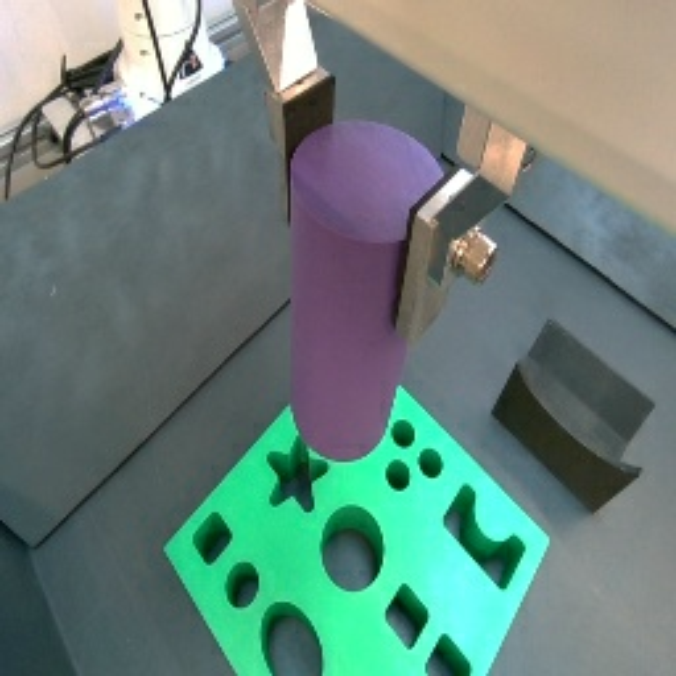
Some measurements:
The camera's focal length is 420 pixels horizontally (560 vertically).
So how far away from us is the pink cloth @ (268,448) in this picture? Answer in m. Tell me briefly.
I can't find the pink cloth in this picture.

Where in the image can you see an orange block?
I don't see the orange block anywhere in the frame.

Depth comparison between the purple cylinder peg @ (352,291) and the surface at (138,220): which is farther? Tell me briefly.
The surface at (138,220) is further.

Under 0.8 m from the camera, the green block @ (368,555)?
Yes

